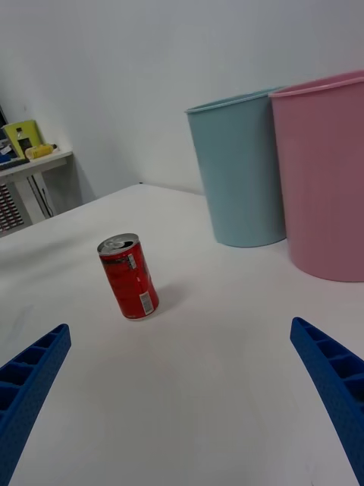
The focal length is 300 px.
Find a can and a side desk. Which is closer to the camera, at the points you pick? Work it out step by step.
Can: at (128, 276), depth ≈ 35.5 cm
Side desk: at (31, 162), depth ≈ 158.2 cm
Comparison: 35.5 < 158.2
Closer to the camera: can
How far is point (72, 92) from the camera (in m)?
1.272
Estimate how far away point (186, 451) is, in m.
0.230
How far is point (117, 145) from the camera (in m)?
1.123
